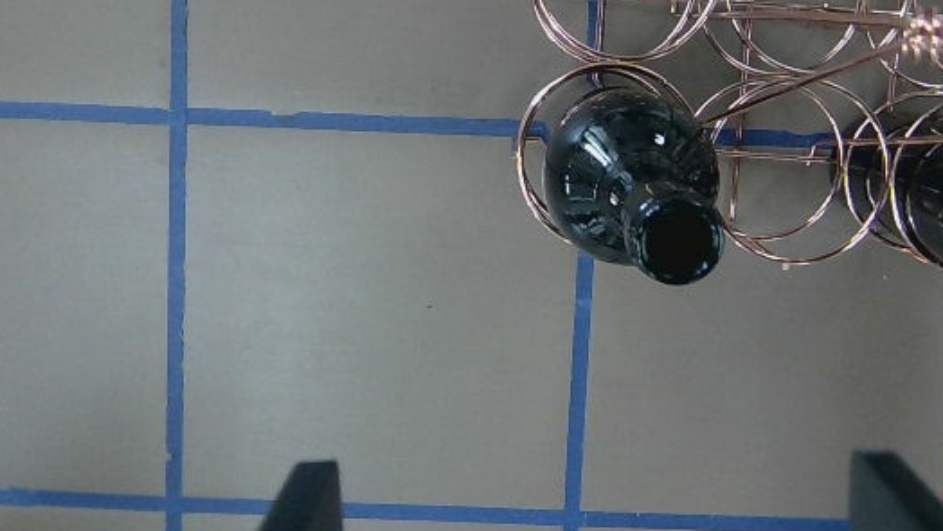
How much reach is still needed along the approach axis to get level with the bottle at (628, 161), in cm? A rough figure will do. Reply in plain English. 17 cm forward.
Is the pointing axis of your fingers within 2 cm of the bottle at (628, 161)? No
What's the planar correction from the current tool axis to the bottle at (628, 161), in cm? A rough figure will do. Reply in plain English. You'd move 3 cm right and 4 cm up.
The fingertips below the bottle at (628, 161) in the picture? Yes.
